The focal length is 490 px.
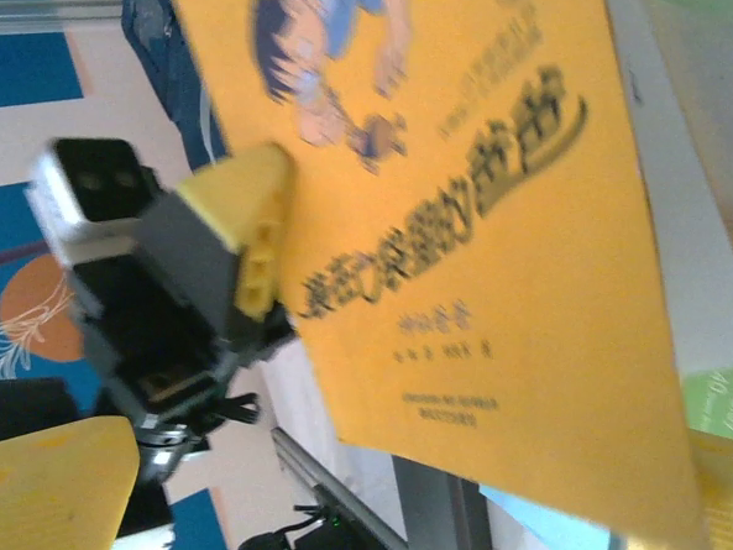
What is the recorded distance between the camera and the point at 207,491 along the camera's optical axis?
31.76 inches

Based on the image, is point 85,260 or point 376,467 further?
point 376,467

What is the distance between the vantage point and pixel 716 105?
0.13 meters

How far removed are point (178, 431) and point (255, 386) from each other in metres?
0.64

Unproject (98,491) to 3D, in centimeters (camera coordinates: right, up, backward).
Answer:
(-4.6, -3.7, -8.4)

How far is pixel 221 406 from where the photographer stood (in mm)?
224

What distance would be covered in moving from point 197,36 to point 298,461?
0.66m

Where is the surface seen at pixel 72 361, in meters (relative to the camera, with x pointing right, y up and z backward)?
(-0.434, -0.128, -0.716)

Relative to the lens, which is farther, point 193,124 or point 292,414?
point 292,414

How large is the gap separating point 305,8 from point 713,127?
4.84 inches

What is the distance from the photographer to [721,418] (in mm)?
153

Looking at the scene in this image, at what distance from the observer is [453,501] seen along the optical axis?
0.29 meters

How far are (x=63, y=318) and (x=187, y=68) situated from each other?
18.76 inches

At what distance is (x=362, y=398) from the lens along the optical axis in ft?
0.56

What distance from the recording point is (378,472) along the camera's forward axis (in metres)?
0.45

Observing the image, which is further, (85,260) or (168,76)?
(168,76)

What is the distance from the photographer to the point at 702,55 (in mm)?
132

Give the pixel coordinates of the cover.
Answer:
(497, 219)
